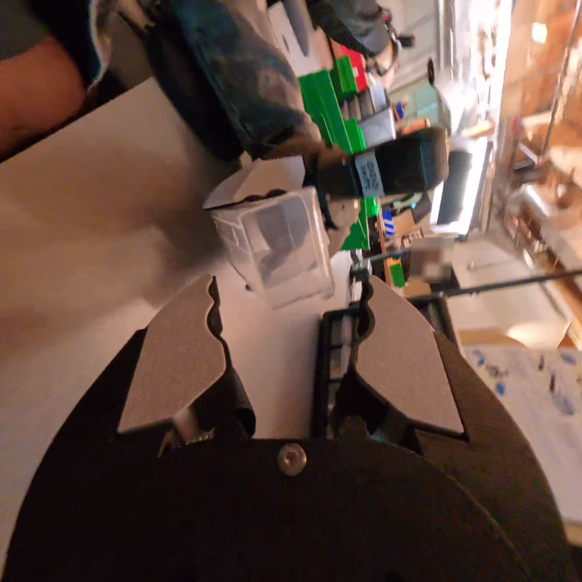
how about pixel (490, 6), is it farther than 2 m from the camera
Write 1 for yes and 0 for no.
1
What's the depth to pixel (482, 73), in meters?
4.778 m
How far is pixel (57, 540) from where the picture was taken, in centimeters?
4.2 cm
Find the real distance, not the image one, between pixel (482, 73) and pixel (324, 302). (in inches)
278.2 in
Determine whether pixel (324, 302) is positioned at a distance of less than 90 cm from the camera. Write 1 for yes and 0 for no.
1
